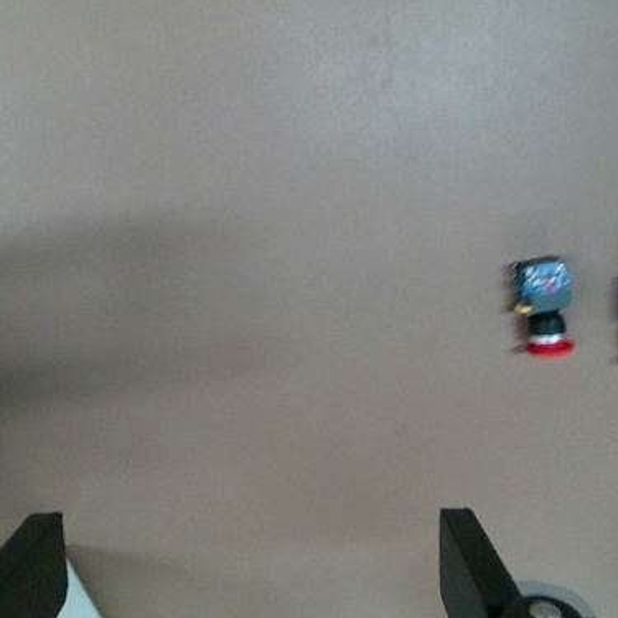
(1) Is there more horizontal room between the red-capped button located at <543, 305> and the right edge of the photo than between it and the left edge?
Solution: no
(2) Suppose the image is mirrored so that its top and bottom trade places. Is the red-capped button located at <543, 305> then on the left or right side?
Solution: right
